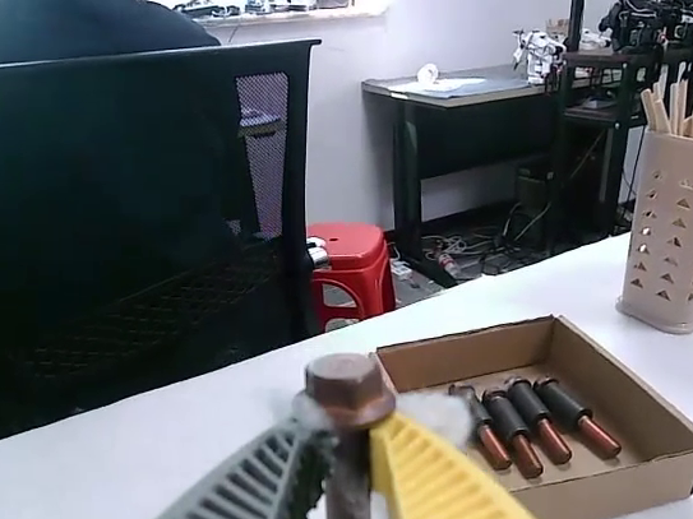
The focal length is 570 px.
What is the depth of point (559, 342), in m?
0.436
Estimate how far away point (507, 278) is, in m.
0.613
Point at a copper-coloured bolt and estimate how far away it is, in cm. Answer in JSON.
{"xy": [343, 383], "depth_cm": 11.5}
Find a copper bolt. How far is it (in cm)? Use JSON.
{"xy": [608, 446], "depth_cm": 36.0}
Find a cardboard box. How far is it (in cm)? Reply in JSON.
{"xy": [655, 471], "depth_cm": 30.8}
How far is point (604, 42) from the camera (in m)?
2.030
